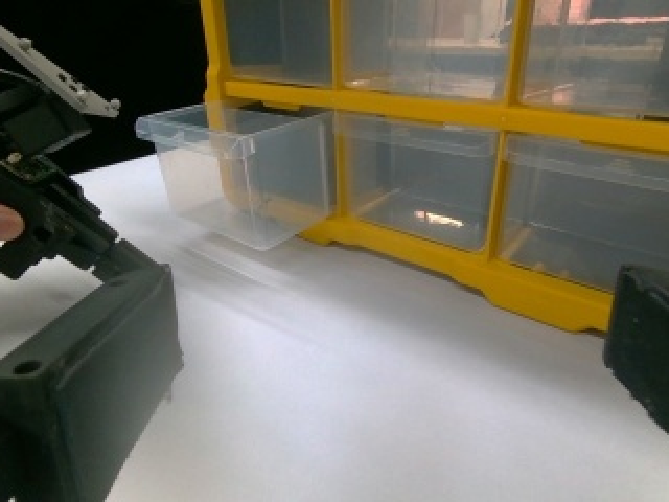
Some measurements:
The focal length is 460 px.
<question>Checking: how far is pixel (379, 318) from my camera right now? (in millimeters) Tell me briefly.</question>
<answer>Estimated at 275 mm.</answer>
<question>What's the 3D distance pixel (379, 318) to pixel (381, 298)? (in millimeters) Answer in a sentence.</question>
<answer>I'd say 24 mm.</answer>
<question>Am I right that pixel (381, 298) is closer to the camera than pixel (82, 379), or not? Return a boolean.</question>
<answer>False</answer>
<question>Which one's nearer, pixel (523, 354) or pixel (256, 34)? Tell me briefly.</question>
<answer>pixel (523, 354)</answer>
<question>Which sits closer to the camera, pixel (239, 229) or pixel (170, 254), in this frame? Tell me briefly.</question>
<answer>Going with pixel (239, 229).</answer>
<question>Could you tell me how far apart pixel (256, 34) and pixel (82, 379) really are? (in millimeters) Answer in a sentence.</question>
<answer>I get 350 mm.</answer>
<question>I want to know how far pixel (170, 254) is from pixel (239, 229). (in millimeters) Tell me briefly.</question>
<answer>Estimated: 83 mm.</answer>
